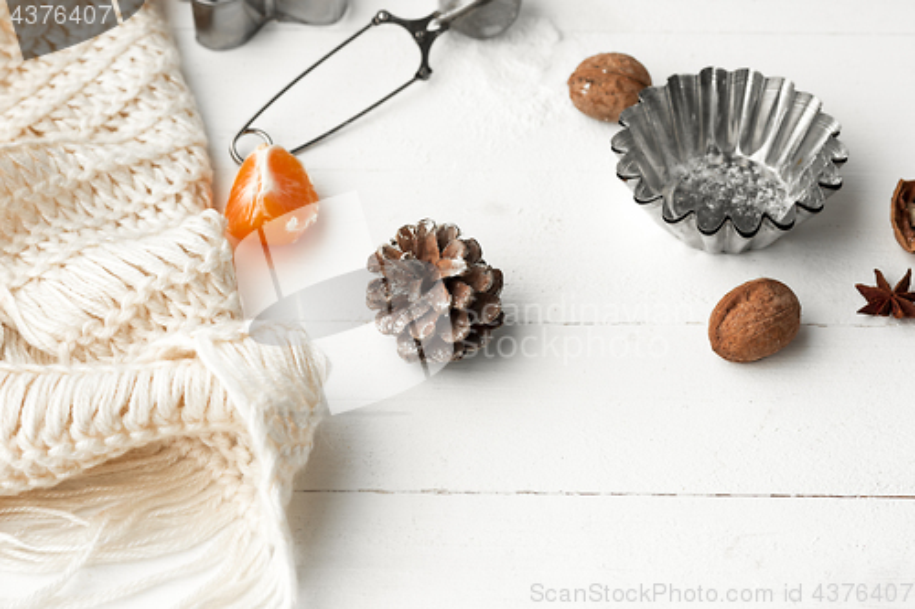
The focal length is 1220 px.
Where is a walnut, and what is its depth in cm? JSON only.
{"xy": [754, 320], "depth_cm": 46.7}
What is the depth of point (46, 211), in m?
0.49
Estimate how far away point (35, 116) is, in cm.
50.5
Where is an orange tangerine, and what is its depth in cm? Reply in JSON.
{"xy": [271, 196], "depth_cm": 48.8}
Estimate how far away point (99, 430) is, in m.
0.44
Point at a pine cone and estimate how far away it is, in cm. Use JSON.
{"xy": [434, 293], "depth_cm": 45.7}
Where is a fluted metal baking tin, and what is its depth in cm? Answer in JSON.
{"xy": [734, 138], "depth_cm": 53.0}
